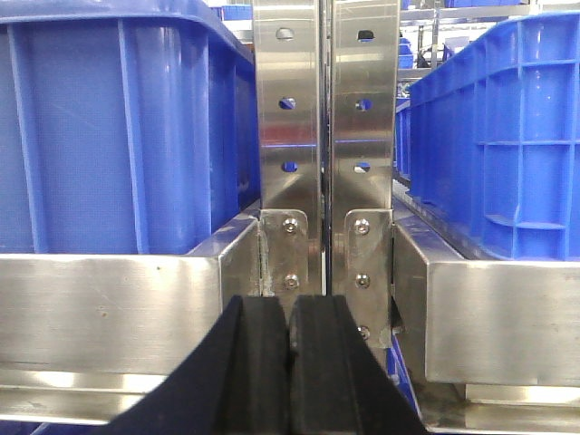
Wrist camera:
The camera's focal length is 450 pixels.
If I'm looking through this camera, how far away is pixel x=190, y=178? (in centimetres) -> 32.2 centimetres
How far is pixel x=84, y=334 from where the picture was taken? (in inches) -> 11.0 inches
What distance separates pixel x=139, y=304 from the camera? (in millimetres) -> 275 millimetres
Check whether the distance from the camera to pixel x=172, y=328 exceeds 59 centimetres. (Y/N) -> N
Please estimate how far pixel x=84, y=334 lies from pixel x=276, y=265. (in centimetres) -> 17.0 centimetres
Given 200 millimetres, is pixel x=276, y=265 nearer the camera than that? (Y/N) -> N
